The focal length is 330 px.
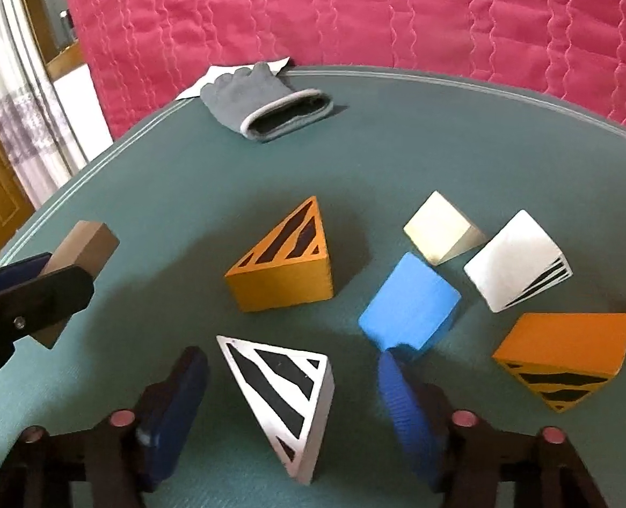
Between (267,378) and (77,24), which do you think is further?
(77,24)

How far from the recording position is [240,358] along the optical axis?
0.10 metres

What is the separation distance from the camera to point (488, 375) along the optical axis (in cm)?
11.3

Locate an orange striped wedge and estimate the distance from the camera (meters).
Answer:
[285,262], 0.129 meters

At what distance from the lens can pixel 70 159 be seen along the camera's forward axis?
1.48m

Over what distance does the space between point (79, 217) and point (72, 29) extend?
1.39m

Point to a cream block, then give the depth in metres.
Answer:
[441,227], 0.153 metres

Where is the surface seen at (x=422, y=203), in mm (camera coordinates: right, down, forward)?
(65, -30, 186)

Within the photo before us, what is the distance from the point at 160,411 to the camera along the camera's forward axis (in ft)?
0.24

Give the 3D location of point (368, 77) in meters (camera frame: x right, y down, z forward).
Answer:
(0.068, -0.209, 0.348)

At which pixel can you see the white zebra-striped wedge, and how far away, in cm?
[285,396], 9.2 cm

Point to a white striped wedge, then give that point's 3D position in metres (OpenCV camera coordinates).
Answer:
(514,262), at (0.090, 0.003, 0.128)

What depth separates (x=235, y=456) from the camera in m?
0.10

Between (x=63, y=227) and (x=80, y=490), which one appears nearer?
(x=80, y=490)

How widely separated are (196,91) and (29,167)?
1.86 metres

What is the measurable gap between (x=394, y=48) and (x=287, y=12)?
155 mm

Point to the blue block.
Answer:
[409,302]

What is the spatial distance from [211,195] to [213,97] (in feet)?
0.57

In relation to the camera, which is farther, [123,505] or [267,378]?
[267,378]

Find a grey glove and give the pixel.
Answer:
(264, 101)

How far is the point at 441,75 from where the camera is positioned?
338 mm

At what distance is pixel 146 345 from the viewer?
0.471 ft

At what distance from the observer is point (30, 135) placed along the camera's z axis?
4.168ft
